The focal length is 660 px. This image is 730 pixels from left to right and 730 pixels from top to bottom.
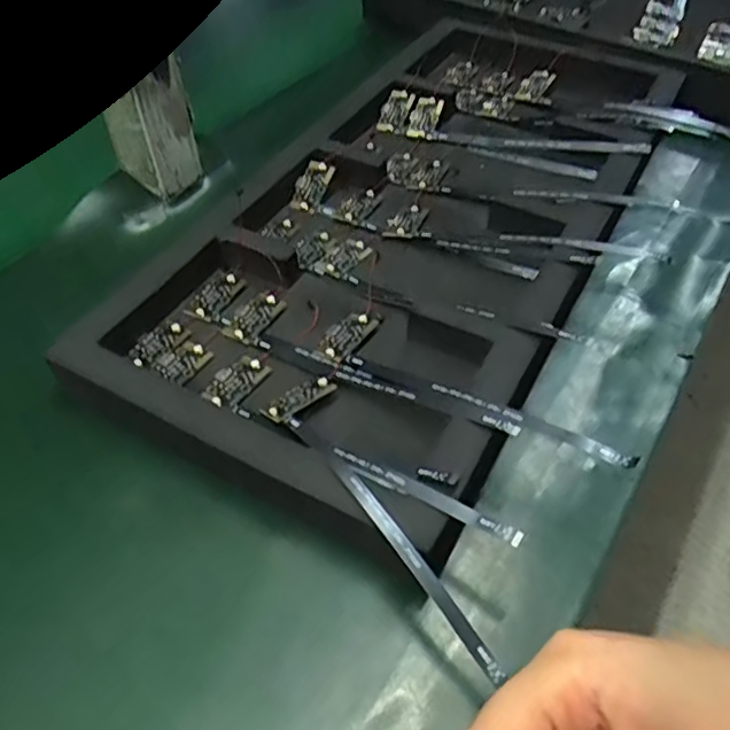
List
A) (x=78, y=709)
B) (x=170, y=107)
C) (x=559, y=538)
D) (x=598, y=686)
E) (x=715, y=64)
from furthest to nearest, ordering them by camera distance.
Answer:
(x=715, y=64) → (x=170, y=107) → (x=559, y=538) → (x=78, y=709) → (x=598, y=686)

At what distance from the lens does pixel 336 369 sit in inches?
13.60

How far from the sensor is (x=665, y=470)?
1.161 m

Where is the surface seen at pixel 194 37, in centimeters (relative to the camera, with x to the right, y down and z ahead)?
(-35.3, -67.9, 136.1)

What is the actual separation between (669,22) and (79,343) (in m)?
0.574

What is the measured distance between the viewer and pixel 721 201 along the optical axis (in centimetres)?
47.9

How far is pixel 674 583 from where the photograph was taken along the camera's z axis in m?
1.045

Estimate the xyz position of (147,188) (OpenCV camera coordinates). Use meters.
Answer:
(-0.151, -0.122, 0.454)

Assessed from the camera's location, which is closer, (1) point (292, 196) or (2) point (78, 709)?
(2) point (78, 709)

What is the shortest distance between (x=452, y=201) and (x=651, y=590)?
0.836 meters

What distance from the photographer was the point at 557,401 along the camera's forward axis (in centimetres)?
35.0

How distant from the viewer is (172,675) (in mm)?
259

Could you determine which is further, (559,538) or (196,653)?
(559,538)

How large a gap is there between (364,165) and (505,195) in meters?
0.096

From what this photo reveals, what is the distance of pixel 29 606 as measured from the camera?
0.284 metres

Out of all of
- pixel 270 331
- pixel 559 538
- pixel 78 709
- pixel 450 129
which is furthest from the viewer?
pixel 450 129

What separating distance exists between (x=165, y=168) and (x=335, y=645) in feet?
1.075

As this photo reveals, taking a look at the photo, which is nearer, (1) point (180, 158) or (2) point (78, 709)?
(2) point (78, 709)

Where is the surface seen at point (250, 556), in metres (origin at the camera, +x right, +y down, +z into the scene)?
(-0.050, 0.083, 0.287)

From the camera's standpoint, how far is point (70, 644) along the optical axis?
0.272 meters

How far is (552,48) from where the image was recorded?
0.555 metres

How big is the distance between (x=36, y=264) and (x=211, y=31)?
3.647 feet

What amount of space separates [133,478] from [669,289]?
32.6cm
